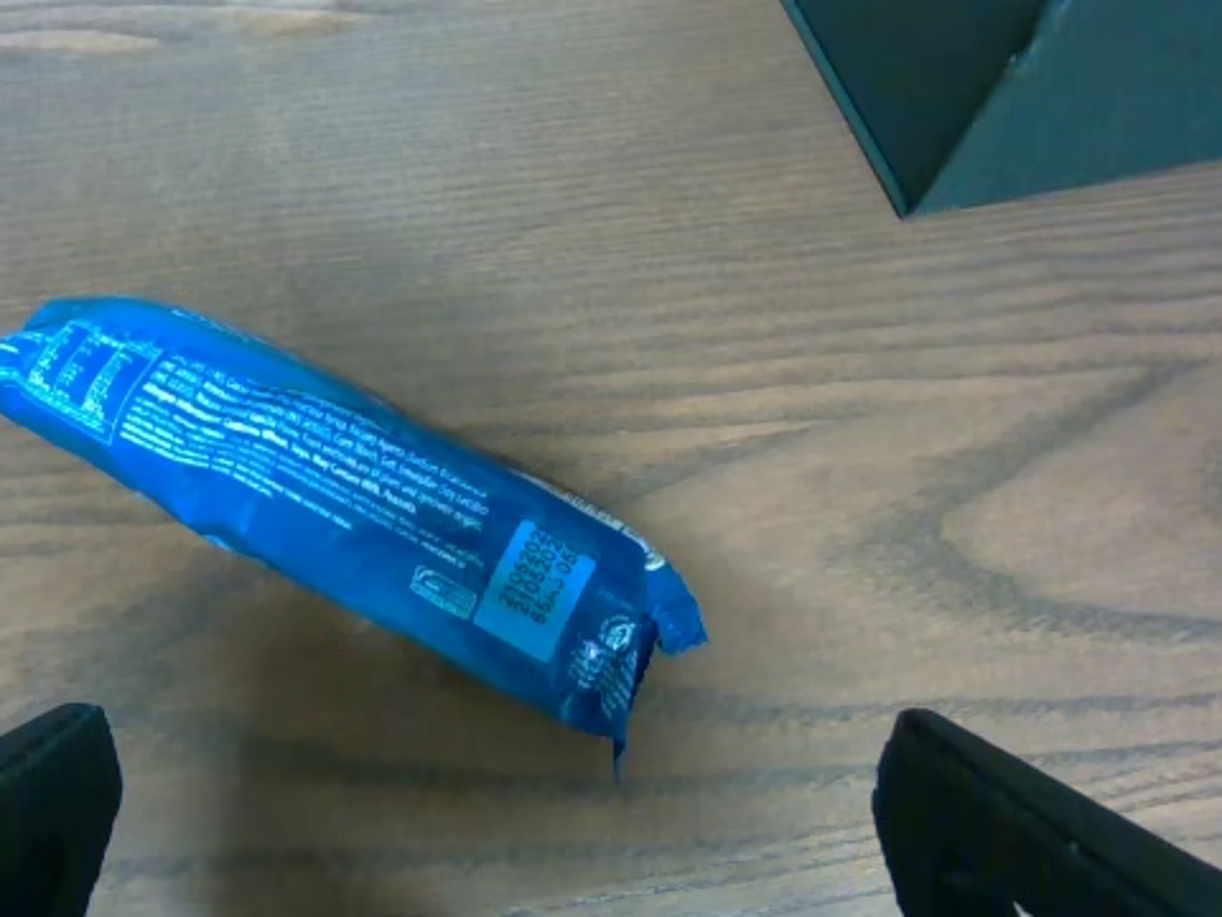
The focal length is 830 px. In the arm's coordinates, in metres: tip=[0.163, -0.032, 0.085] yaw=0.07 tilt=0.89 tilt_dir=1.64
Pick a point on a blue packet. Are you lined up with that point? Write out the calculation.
Blue packet: pixel (469, 556)
Going straight down, the gripper lands at: (483, 798)
Gap right in the picture: about -0.003 m
Gap up in the picture: about 0.042 m
Picture right, in the arm's axes = (cos(yaw), sin(yaw)) = (cos(0.07), sin(0.07)) = (0.998, 0.070)
Picture up, in the arm's axes = (-sin(yaw), cos(yaw)) = (-0.070, 0.998)
Move = gap right * picture right + gap up * picture up = -0.003 * (0.998, 0.070) + 0.042 * (-0.070, 0.998) = (-0.006, 0.042) m
New position = tip + move = (0.163, -0.032) + (-0.006, 0.042) = (0.157, 0.010) m
Length of the move = sqrt((-0.006)^2 + 0.042^2) = 0.042 m
Lined up (within 0.02 m)? 0.042 >= 0.02, so no
